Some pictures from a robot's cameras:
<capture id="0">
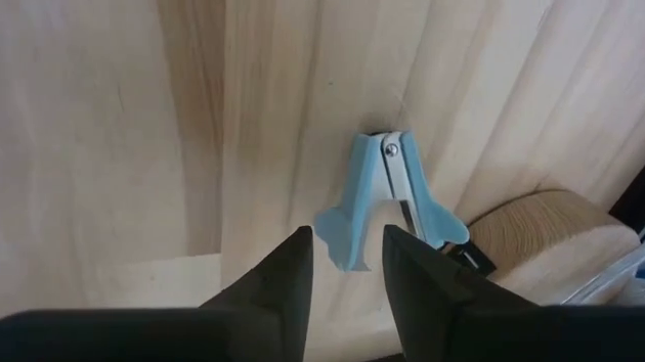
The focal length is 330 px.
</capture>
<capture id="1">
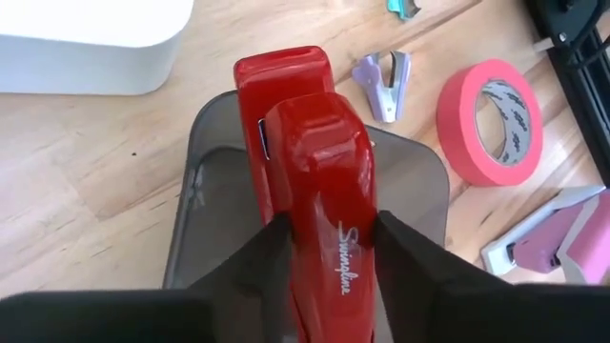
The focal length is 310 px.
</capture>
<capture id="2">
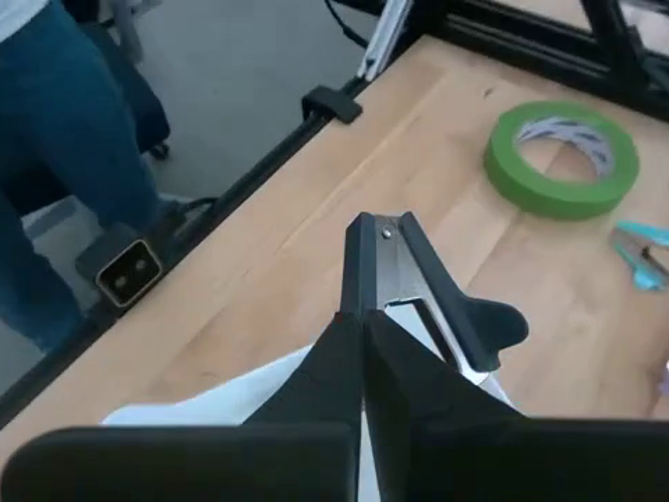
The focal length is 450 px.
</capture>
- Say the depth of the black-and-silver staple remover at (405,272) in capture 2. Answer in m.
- approx. 0.133 m
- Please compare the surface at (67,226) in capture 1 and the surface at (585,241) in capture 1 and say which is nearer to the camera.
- the surface at (67,226) in capture 1
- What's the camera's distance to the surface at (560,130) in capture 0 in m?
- approx. 0.156 m
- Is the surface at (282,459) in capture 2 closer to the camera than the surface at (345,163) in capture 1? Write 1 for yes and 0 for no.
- 1
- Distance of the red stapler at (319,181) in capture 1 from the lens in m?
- approx. 0.092 m
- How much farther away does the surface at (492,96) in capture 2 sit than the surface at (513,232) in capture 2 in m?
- approx. 0.090 m
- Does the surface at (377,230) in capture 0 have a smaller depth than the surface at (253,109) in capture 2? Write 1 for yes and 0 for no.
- 1
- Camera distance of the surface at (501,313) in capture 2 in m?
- approx. 0.141 m
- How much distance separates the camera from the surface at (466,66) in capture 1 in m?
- approx. 0.304 m
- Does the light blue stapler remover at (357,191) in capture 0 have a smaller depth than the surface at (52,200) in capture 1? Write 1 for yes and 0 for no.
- 1
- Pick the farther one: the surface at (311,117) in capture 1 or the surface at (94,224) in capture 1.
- the surface at (94,224) in capture 1
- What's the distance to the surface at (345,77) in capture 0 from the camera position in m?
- approx. 0.110 m
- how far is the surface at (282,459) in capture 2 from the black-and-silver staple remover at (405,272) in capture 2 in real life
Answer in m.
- approx. 0.102 m
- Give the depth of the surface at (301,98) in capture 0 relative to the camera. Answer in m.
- approx. 0.109 m
